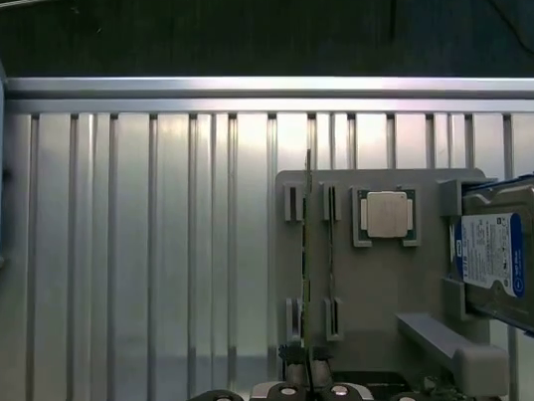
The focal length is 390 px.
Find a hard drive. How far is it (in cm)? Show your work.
Position in the image: (521, 232)
Edge pixels: (522, 179), (522, 327)
Span in the image = 327 - 179 = 148 px
Physical span ≈ 10.2 cm
Depth = focal length × physical span / span in the image = 390 × 10.2 / 148 = 26.9 cm
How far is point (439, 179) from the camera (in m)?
0.386
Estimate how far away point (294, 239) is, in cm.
38.1
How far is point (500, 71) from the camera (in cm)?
127.0
